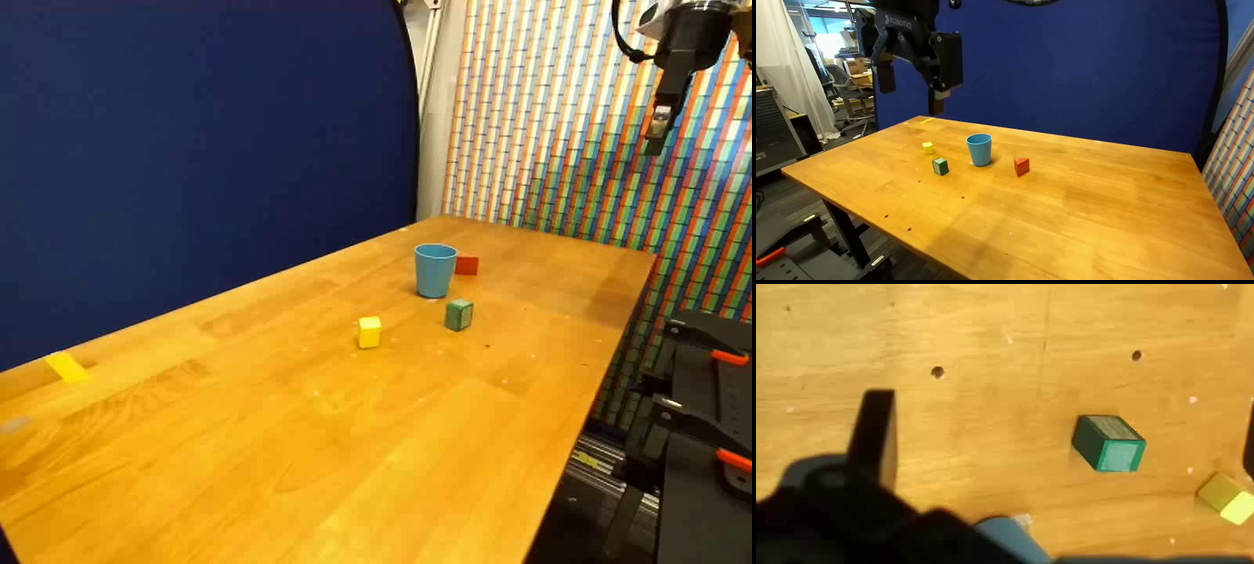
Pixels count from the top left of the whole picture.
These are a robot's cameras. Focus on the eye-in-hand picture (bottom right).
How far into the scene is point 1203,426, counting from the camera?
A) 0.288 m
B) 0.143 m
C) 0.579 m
C) 0.579 m
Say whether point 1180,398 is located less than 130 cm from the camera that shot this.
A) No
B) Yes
B) Yes
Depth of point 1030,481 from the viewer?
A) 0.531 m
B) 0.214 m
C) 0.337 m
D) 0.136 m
A) 0.531 m
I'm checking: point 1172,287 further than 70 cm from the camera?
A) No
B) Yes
A) No
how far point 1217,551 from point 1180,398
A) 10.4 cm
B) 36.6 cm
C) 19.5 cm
C) 19.5 cm
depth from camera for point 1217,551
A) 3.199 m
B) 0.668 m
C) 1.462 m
B) 0.668 m
